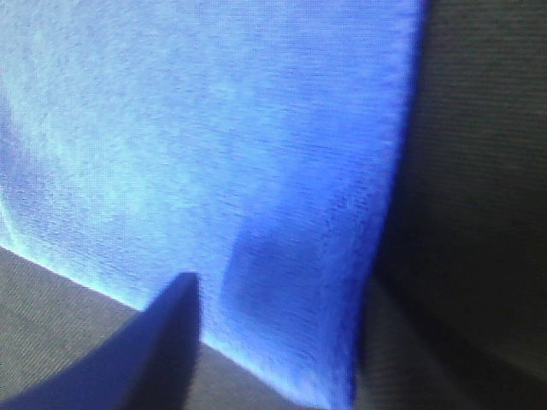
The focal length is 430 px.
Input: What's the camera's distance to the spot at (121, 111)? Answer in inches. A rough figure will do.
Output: 6 inches
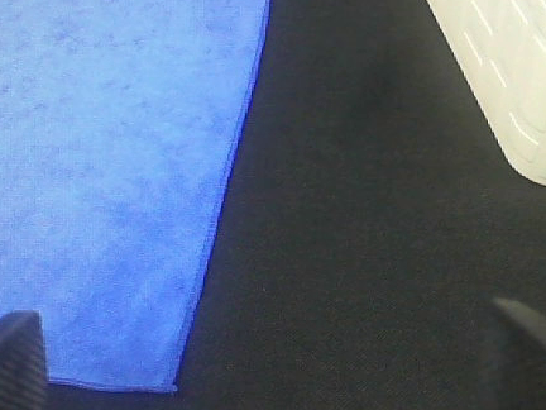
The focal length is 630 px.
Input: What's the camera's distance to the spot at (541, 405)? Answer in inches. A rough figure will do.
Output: 4 inches
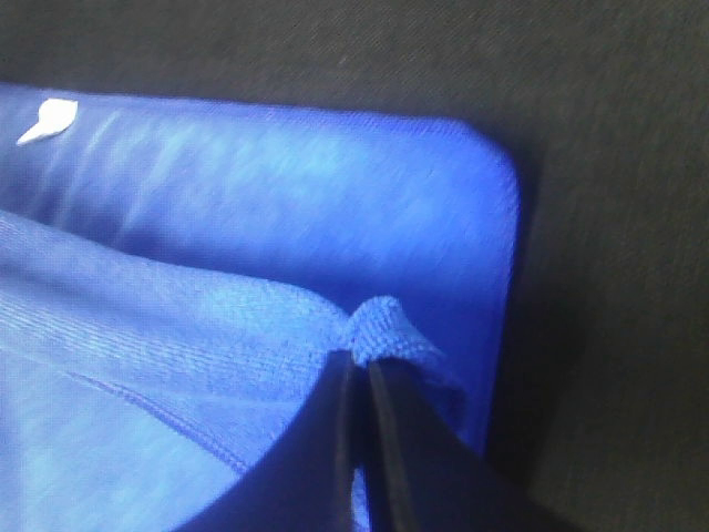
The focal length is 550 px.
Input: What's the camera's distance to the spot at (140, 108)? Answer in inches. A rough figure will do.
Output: 11 inches
